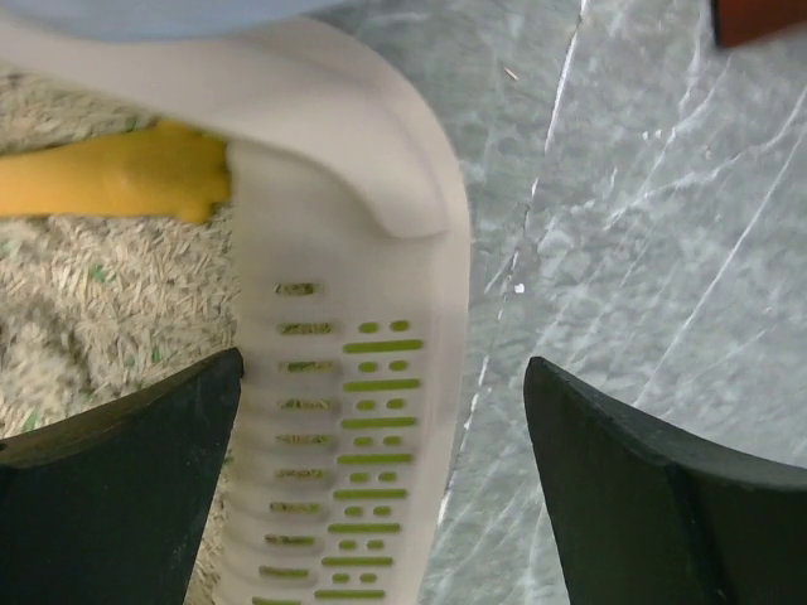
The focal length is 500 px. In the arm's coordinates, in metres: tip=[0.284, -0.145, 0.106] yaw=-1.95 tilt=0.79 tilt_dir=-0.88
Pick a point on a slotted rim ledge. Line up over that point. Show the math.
Slotted rim ledge: pixel (341, 416)
Spot straight below the gripper: (372, 357)
Gap right in the picture ≈ -0.009 m
Gap up in the picture ≈ -0.020 m
Picture right, in the arm's axes = (cos(yaw), sin(yaw)) = (cos(-1.95), sin(-1.95)) = (-0.370, -0.929)
Picture up, in the arm's axes = (-sin(yaw), cos(yaw)) = (0.929, -0.370)
Move = gap right × picture right + gap up × picture up = -0.009 × (-0.370, -0.929) + (-0.020) × (0.929, -0.370) = (-0.015, 0.016) m
Goal = tip + move = (0.284, -0.145) + (-0.015, 0.016) = (0.269, -0.129) m
Length of the move = √((-0.015)² + 0.016²) = 0.022 m
Lined up already (within 0.02 m)? 0.022 ≥ 0.02, so no
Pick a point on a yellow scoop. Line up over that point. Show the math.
Yellow scoop: pixel (120, 170)
Spot straight below the gripper: (372, 357)
Gap right in the picture ≈ -0.070 m
Gap up in the picture ≈ 0.058 m
Picture right, in the arm's axes = (cos(yaw), sin(yaw)) = (cos(-1.95), sin(-1.95)) = (-0.370, -0.929)
Picture up, in the arm's axes = (-sin(yaw), cos(yaw)) = (0.929, -0.370)
Move = gap right × picture right + gap up × picture up = -0.070 × (-0.370, -0.929) + 0.058 × (0.929, -0.370) = (0.080, 0.044) m
Goal = tip + move = (0.284, -0.145) + (0.080, 0.044) = (0.364, -0.101) m
Length of the move = √(0.080² + 0.044²) = 0.091 m
Lined up already (within 0.02 m)? 0.091 ≥ 0.02, so no
